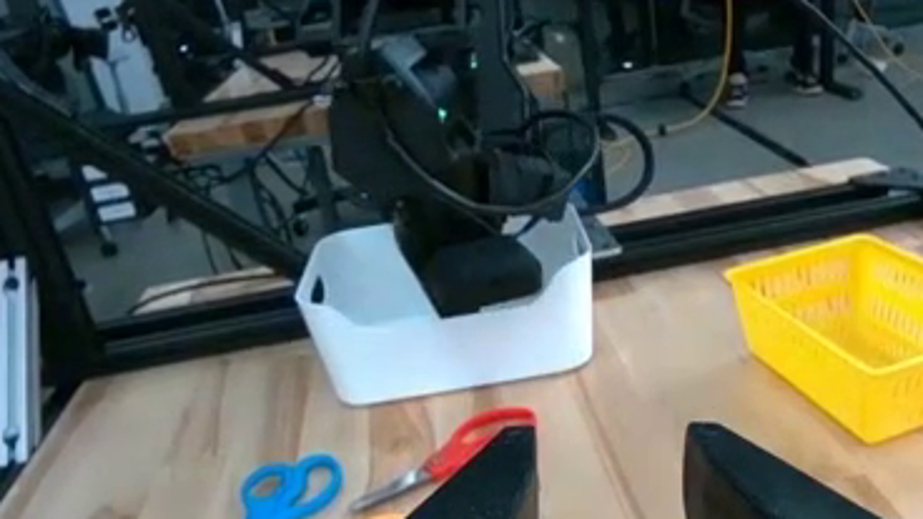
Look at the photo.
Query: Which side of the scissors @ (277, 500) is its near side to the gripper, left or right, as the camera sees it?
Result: Right
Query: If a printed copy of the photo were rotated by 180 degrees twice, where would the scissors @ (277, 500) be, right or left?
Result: Left
